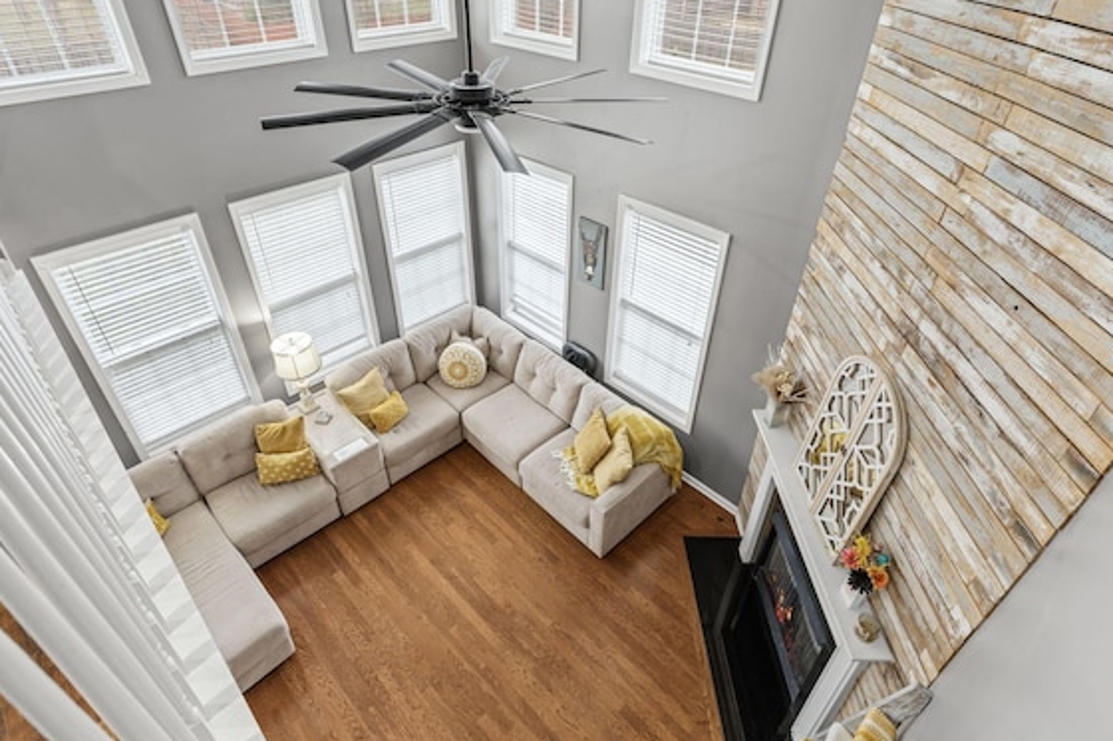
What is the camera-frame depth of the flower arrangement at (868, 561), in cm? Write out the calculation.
Edges: (856, 535), (879, 591)
Actual size parallel to the image plane ≈ 28.2 cm
Size in pixels = √((879 − 856)² + (591 − 535)²) = 61 px
Focal length ≈ 650 px
Distance = focal length × actual size ÷ size in pixels = 650 × 28.2 ÷ 61 = 300.5 cm
